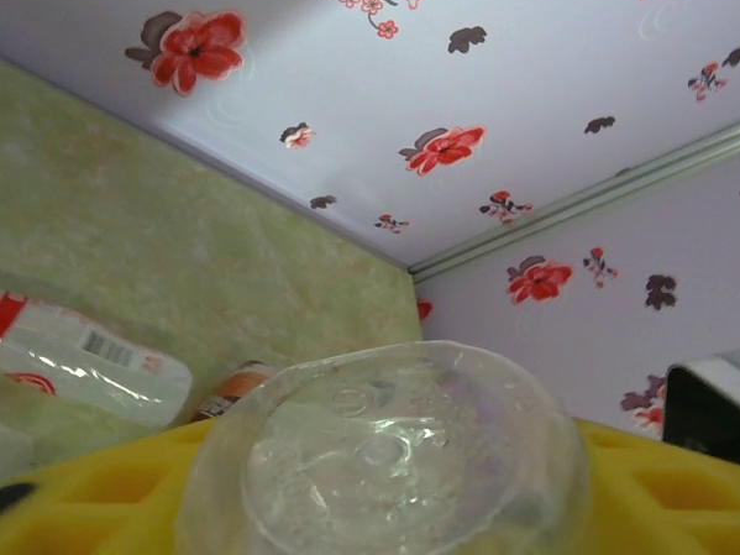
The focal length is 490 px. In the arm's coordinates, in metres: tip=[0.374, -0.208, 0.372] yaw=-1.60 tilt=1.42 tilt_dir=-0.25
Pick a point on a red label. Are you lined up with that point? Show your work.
Red label: at (40, 382)
Going straight down, the gripper lands: left of the picture
Offset right in the picture ≈ 0.022 m
Offset up in the picture ≈ 0.121 m
Picture right, in the arm's axes = (cos(yaw), sin(yaw)) = (cos(-1.60), sin(-1.60)) = (-0.029, -1.000)
Picture up, in the arm's axes = (-sin(yaw), cos(yaw)) = (1.000, -0.029)
Move = offset right × picture right + offset up × picture up = 0.022 × (-0.029, -1.000) + 0.121 × (1.000, -0.029) = (0.120, -0.026) m
New position = tip + move = (0.374, -0.208) + (0.120, -0.026) = (0.494, -0.234) m
Length of the move = √(0.120² + (-0.026)²) = 0.123 m
Lined up (within 0.02 m)? 0.123 ≥ 0.02, so no
